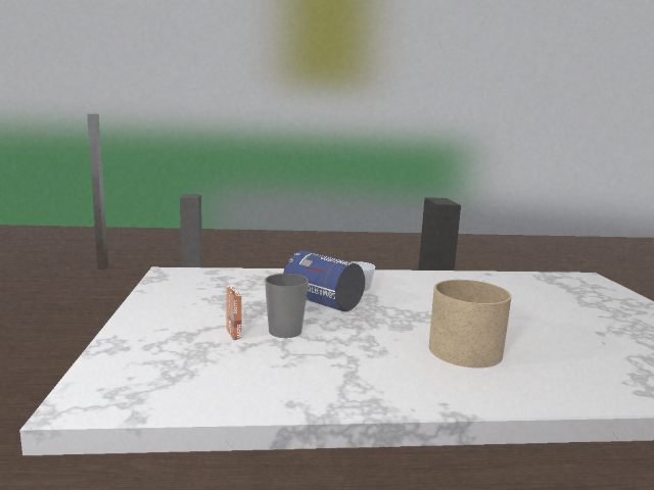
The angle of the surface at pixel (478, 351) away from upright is 1 deg.
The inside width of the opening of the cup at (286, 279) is 2.1 in.
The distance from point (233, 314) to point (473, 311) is 11.5 in.
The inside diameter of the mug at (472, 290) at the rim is 3.4 in.
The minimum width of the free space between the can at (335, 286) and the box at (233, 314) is 4.9 in.
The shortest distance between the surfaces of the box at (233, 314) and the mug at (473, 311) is 9.5 in.
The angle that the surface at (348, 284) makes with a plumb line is 0 deg.
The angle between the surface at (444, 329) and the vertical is 0 deg.
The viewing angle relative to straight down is 76 deg.
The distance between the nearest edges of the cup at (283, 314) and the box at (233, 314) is 1.4 in.
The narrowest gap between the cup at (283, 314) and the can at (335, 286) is 2.3 in.
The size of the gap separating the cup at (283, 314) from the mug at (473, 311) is 6.3 in.
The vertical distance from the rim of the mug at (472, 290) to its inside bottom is 3.0 in.
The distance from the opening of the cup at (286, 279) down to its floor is 2.8 in.
